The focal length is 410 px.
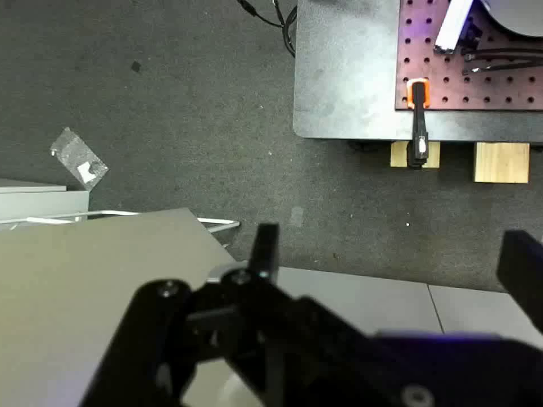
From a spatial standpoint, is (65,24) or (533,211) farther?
(65,24)

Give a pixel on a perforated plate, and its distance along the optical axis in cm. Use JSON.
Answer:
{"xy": [505, 90], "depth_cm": 60.5}

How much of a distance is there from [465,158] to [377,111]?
2.771 feet

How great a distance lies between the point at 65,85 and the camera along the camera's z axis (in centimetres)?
188.9

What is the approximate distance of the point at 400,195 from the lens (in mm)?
1451

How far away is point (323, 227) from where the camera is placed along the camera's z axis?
1.54 m

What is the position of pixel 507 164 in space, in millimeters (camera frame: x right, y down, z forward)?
(603, -99, 1018)

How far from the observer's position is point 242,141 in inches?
64.55

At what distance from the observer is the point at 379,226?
4.855ft

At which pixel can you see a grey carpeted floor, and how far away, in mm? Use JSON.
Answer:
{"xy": [193, 112], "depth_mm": 1702}

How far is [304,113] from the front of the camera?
0.73m

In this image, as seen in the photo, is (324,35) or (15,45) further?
(15,45)

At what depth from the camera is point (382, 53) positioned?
0.67 metres

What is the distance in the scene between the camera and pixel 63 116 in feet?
6.23

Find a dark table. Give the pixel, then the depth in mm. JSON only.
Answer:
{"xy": [345, 102], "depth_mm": 706}

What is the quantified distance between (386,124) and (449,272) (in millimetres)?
926

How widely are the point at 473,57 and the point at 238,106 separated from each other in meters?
1.13

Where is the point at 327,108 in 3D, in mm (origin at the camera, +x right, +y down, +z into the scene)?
(99, -166, 717)

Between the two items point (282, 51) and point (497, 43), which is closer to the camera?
point (497, 43)

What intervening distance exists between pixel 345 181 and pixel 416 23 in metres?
0.90
